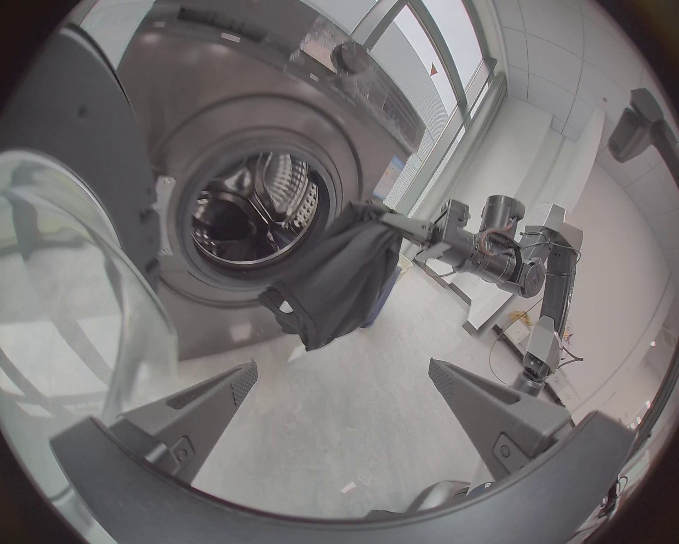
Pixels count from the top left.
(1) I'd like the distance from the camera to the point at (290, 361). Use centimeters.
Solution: 62.1 centimeters
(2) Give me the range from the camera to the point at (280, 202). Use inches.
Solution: 24.8 inches
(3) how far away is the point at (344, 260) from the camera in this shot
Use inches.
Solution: 9.7 inches
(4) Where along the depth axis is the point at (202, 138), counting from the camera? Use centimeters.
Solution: 17.5 centimeters
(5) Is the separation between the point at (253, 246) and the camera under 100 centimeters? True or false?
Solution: True
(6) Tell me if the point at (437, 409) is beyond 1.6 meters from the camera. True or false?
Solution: False
